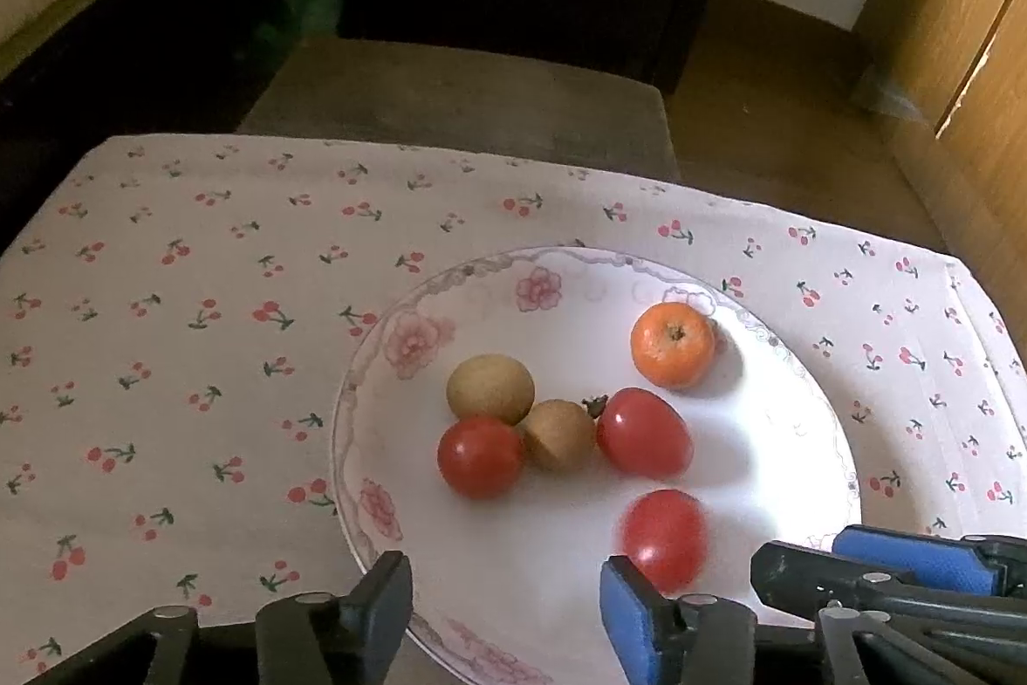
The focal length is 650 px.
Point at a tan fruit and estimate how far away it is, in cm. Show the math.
Position in the image: (490, 383)
Edges: (446, 383), (534, 392)
Apparent size = √((534 - 446)² + (392 - 383)²) = 88 px
Physical size ≈ 3.1 cm
Distance from the camera = focal length × physical size / apparent size = 650 × 3.1 / 88 = 22.9 cm
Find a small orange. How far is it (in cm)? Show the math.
Position in the image: (674, 339)
Edges: (673, 302), (673, 388)
Apparent size = 388 - 302 = 86 px
Physical size ≈ 3.4 cm
Distance from the camera = focal length × physical size / apparent size = 650 × 3.4 / 86 = 25.7 cm
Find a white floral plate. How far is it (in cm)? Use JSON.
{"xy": [504, 571], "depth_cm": 21.0}
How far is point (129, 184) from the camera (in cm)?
29.9
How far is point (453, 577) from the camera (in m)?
0.200
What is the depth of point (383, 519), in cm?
19.5
